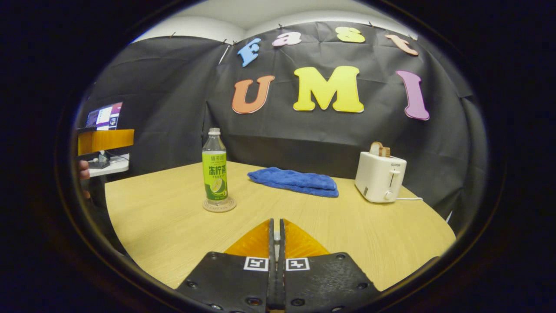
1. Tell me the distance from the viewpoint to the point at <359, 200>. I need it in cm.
39.1
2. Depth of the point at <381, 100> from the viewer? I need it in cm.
45.5
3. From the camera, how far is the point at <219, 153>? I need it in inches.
11.7
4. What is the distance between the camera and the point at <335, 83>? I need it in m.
0.553
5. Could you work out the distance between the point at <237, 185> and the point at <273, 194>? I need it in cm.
14.1
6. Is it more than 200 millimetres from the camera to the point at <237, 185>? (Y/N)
Y
